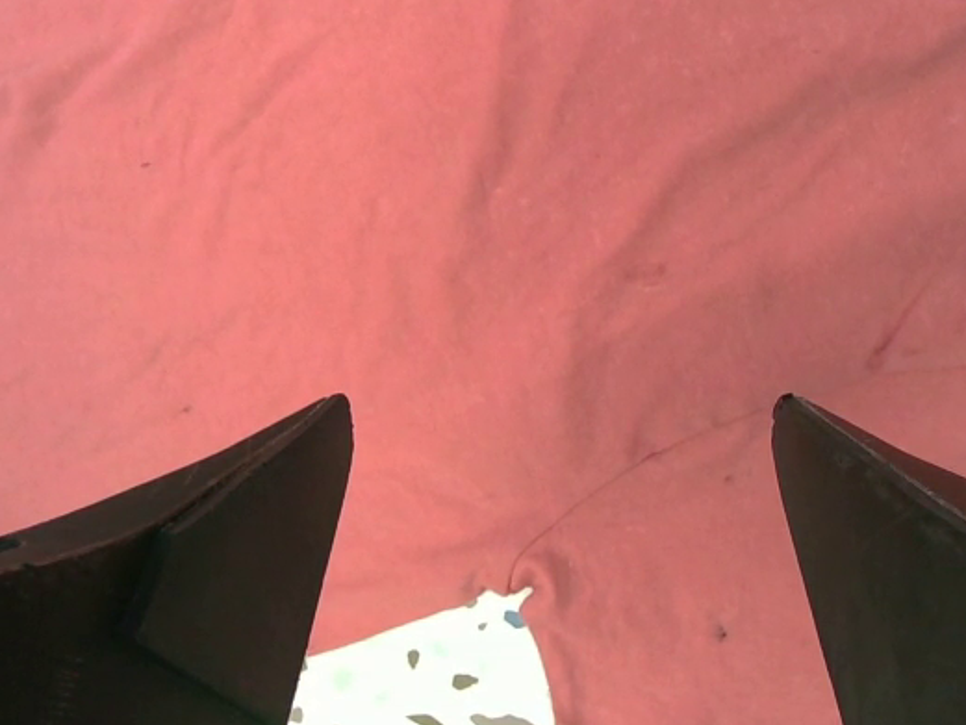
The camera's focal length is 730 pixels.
If I wanted my jaws lined up with the red cloth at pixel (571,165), how far would I slide sideways?
right by 0.3 cm
How far forward along the approach axis does the red cloth sit relative to the gripper's fingertips?
Options: 3.1 cm | 6.4 cm | 13.2 cm | 27.4 cm
13.2 cm
